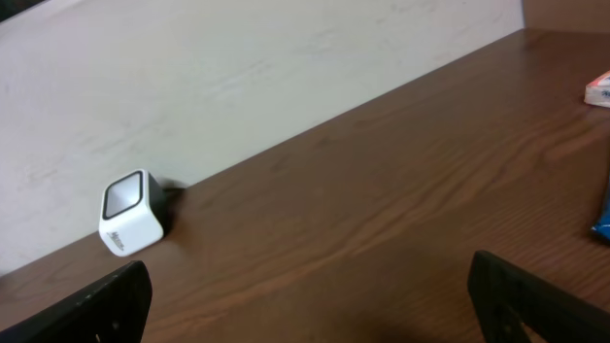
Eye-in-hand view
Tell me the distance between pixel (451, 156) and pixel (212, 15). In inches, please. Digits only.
16.6
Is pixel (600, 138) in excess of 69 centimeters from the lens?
No.
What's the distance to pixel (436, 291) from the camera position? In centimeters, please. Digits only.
25.6
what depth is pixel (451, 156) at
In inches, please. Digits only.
15.2
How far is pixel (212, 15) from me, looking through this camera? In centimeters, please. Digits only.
50.5
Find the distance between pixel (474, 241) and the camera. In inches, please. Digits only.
11.1
